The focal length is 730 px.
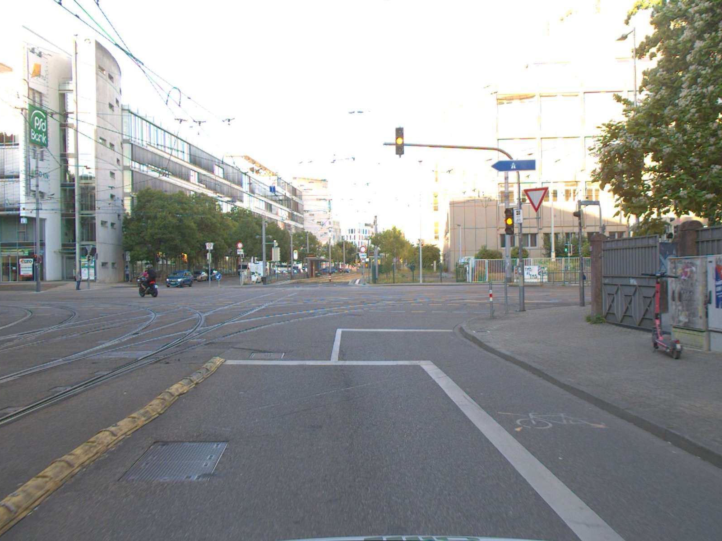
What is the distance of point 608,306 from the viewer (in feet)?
53.7

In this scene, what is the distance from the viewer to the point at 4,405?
8.57 metres

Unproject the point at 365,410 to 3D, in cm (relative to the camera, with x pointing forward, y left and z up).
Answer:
(815, -5, -149)

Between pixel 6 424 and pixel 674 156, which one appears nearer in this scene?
pixel 6 424

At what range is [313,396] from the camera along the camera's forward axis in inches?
353

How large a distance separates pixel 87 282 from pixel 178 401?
2978 inches

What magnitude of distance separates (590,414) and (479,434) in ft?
5.50

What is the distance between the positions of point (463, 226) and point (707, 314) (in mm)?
69154

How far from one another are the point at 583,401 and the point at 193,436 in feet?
14.9

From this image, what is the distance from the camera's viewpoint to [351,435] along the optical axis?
6998 mm

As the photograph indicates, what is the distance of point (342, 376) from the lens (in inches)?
421

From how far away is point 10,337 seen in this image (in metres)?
17.8

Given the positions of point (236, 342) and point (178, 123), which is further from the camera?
point (178, 123)

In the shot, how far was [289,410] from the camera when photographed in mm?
8211

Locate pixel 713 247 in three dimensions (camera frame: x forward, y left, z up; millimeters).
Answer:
(11722, -5756, 360)

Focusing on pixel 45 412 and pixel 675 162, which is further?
pixel 675 162

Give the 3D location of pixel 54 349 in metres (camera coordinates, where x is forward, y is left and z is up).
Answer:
(14.97, 6.20, -1.52)

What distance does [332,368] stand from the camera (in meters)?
11.5

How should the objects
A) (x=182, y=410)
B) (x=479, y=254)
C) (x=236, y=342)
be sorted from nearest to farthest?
(x=182, y=410) → (x=236, y=342) → (x=479, y=254)

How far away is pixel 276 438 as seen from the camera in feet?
22.4

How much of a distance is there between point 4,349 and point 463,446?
12355mm

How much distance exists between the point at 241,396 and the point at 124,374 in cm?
284

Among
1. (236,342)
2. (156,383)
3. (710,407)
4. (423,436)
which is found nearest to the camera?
(423,436)
